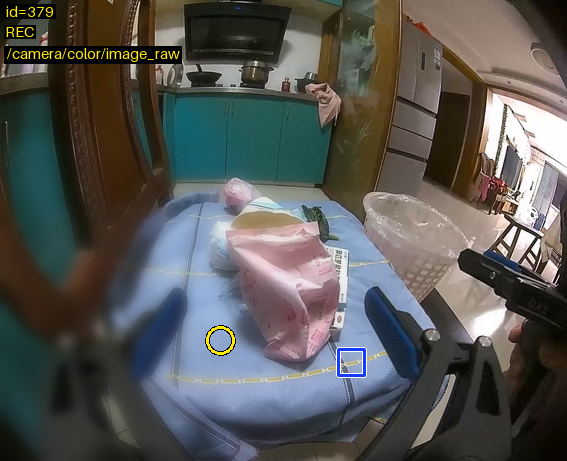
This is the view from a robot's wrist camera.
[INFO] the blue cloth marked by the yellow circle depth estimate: 20.7 cm
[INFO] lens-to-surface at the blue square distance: 18.9 cm
